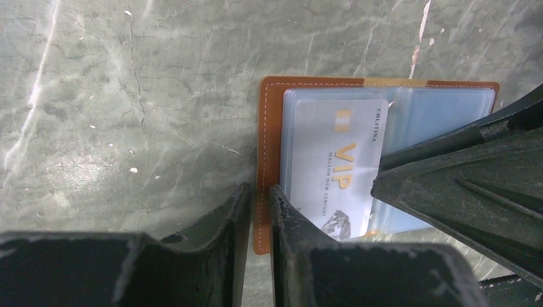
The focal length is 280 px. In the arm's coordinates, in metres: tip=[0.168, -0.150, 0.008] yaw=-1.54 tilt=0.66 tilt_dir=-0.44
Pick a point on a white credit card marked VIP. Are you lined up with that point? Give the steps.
White credit card marked VIP: at (338, 126)
Going straight down, the gripper lands at: (258, 186)
Error right in the picture ≈ 0.040 m
Error up in the picture ≈ 0.034 m
Picture right, in the arm's axes = (cos(yaw), sin(yaw)) = (cos(-1.54), sin(-1.54)) = (0.031, -1.000)
Picture up, in the arm's axes = (-sin(yaw), cos(yaw)) = (1.000, 0.031)
Move = error right × picture right + error up × picture up = 0.040 × (0.031, -1.000) + 0.034 × (1.000, 0.031) = (0.035, -0.039) m
Target = tip + move = (0.168, -0.150) + (0.035, -0.039) = (0.203, -0.189) m
Distance to move = √(0.035² + (-0.039)²) = 0.052 m
Lined up (within 0.02 m)? 0.052 ≥ 0.02, so no
